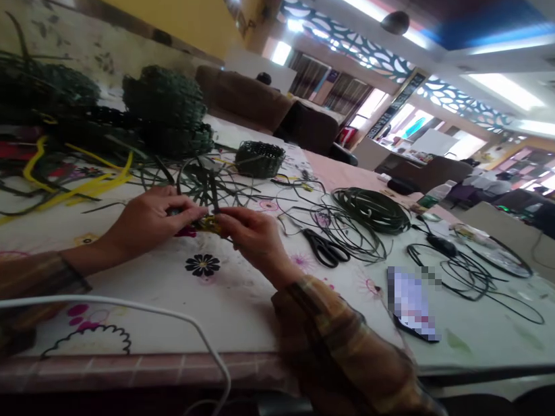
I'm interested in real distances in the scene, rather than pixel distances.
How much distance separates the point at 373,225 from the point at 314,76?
5326mm

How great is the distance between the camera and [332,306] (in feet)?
0.820

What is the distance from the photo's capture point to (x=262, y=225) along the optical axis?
277mm

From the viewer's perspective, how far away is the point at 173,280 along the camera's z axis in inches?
11.65

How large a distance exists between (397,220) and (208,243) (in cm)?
63.7

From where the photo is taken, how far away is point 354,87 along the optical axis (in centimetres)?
482.6

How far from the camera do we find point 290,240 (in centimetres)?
44.9

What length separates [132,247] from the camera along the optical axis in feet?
0.768

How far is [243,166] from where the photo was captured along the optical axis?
0.637 meters

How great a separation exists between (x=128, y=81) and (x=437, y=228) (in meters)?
1.161

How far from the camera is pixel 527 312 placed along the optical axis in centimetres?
54.4

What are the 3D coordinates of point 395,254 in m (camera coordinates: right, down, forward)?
(0.313, 0.162, 0.550)

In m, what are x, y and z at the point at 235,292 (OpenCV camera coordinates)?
(-0.059, 0.159, 0.308)

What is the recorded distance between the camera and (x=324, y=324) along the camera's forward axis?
9.37 inches

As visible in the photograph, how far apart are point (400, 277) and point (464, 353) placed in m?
0.174

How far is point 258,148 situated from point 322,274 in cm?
53.4

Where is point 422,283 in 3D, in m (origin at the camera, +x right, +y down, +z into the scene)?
(0.332, 0.228, 0.473)

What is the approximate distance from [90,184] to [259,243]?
0.363 m
